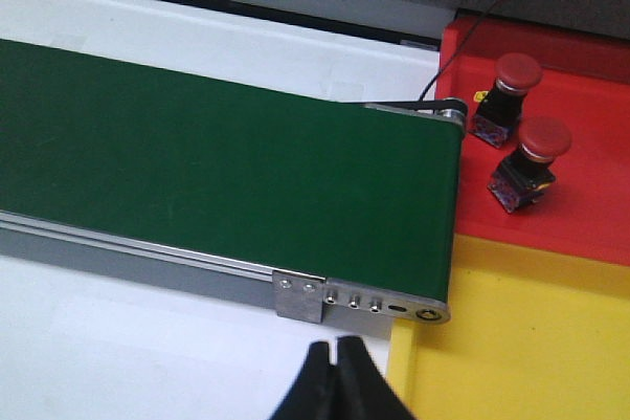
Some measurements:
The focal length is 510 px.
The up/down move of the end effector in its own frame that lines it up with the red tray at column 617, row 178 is 1.6 in down.
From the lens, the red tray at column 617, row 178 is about 18.1 in away.
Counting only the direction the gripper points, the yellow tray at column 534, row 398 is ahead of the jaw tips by 7.8 in.
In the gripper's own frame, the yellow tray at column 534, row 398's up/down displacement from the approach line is 6.1 in down.
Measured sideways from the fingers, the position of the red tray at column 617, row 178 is 9.8 in right.
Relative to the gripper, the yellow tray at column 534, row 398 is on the right.
